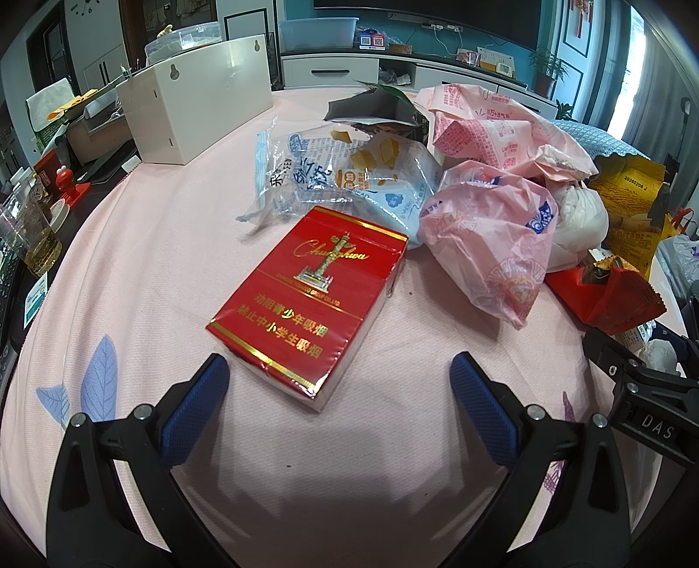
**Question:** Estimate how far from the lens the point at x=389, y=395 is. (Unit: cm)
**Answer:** approx. 11.6 cm

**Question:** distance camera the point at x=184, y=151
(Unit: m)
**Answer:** approx. 0.234 m

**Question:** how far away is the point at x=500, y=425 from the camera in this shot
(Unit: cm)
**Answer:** approx. 6.5 cm

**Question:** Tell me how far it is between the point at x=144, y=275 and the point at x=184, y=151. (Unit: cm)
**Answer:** approx. 16.0 cm

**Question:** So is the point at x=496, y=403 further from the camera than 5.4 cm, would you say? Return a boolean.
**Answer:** true

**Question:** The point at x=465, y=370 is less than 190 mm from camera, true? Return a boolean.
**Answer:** true

